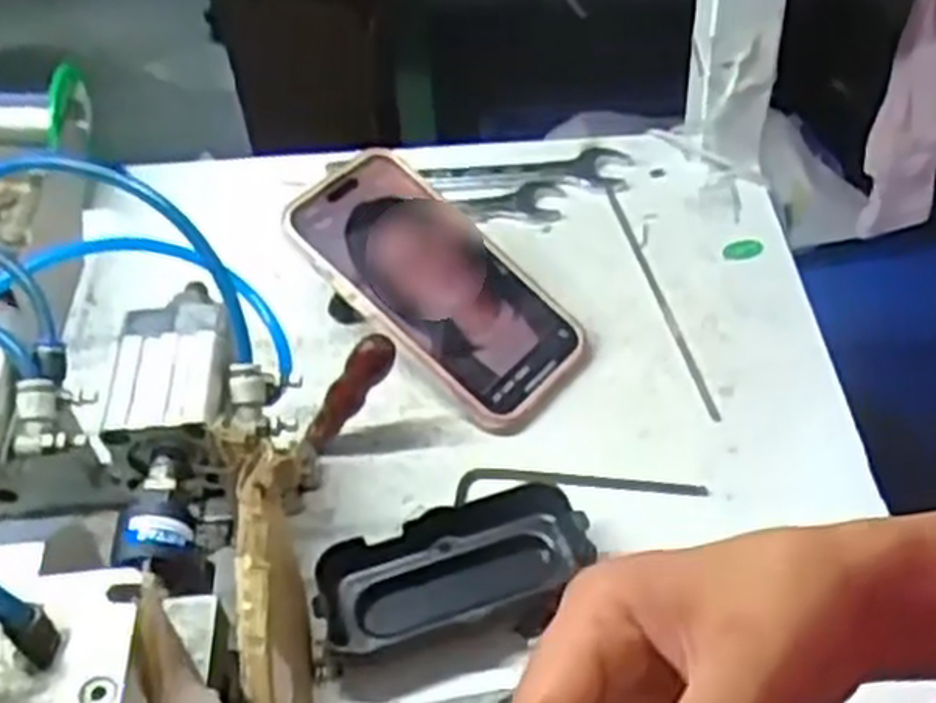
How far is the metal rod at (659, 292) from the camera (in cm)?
58.0
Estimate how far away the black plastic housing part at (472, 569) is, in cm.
44.8
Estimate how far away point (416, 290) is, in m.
0.525
